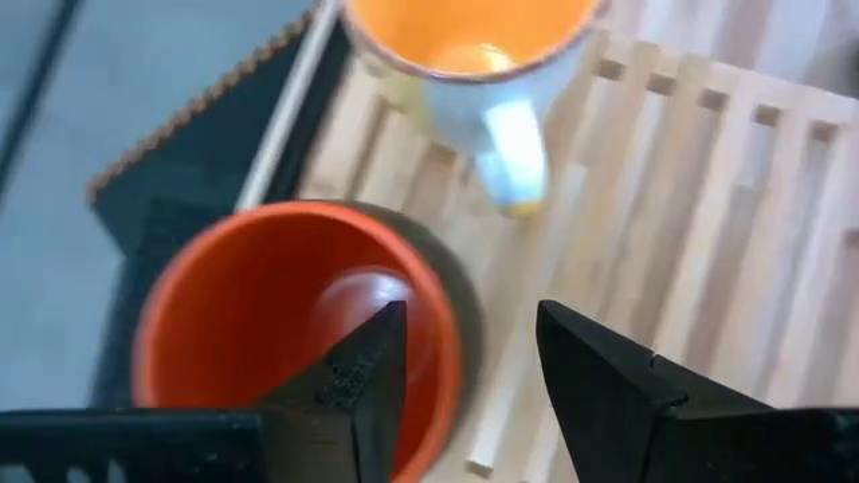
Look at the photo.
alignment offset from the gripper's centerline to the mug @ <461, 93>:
left by 0.3 cm / up by 5.4 cm
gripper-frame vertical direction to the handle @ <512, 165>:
up
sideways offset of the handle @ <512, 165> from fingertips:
right by 1.4 cm
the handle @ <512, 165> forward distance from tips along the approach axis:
3.8 cm
